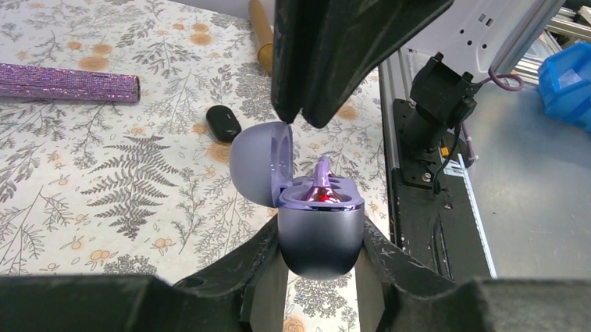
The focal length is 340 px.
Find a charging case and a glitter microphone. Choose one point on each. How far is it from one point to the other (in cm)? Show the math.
Charging case: pixel (321, 226), depth ≈ 9.4 cm
Glitter microphone: pixel (22, 81), depth ≈ 42.0 cm
Gap in the image plane ≈ 40.6 cm
Depth gap = 42.0 - 9.4 = 32.6 cm
Total distance = sqrt(gap in the image plane^2 + depth gap^2) = sqrt(40.6^2 + 32.6^2) = 52.1 cm
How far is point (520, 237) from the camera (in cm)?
48.7
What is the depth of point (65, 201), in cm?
37.0
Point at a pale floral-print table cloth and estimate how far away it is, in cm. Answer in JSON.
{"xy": [119, 202], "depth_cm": 38.3}
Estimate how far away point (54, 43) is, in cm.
52.2
